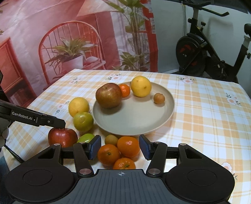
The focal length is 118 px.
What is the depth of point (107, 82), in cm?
43.1
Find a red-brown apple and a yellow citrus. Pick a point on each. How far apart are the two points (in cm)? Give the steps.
Red-brown apple: at (108, 95), depth ≈ 26.8 cm
Yellow citrus: at (140, 86), depth ≈ 28.1 cm
Offset in the image plane ≈ 8.0 cm
Depth offset = 28.1 - 26.8 = 1.3 cm
Straight-line distance = sqrt(offset in the image plane^2 + depth offset^2) = sqrt(8.0^2 + 1.3^2) = 8.1 cm
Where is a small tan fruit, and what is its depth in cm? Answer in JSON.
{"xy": [111, 139], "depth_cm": 20.9}
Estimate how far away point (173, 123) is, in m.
0.237
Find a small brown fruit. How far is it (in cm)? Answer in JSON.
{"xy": [158, 98], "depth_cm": 27.0}
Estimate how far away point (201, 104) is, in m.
0.258
